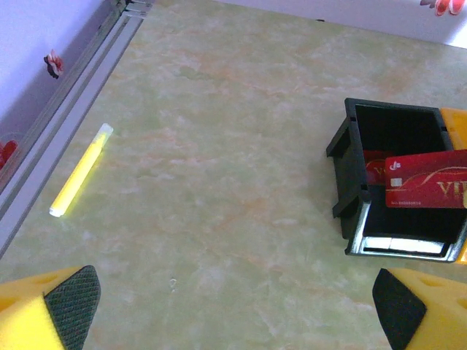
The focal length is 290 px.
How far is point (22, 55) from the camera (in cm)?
40.5
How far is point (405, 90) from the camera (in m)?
0.48
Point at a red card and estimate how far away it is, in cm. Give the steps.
Position in the image: (428, 180)
Edges: (426, 153), (426, 207)
Apparent size = 207 - 153 = 54 px
Physical size ≈ 5.4 cm
Distance from the camera = focal length · physical size / apparent size = 290 · 5.4 / 54 = 29.0 cm
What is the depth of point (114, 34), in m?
0.52
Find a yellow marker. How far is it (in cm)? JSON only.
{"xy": [60, 204], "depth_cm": 32.7}
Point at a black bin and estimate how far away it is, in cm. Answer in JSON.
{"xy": [404, 129], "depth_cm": 37.3}
